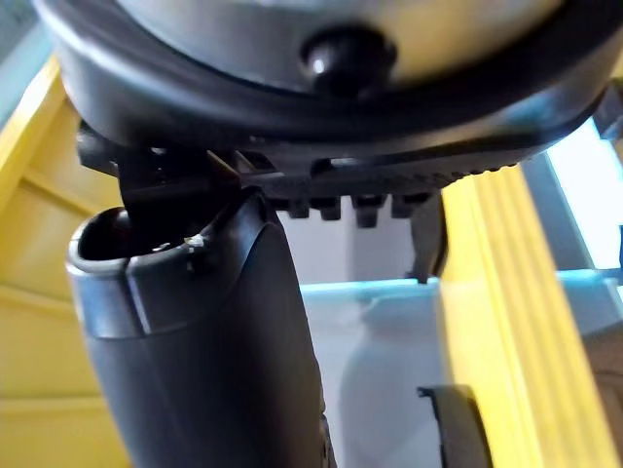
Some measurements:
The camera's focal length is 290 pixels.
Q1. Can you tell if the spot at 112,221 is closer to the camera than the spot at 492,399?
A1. Yes

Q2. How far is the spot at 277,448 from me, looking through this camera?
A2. 8.3 centimetres

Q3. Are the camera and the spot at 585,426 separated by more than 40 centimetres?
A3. No

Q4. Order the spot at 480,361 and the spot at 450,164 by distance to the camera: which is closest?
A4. The spot at 450,164

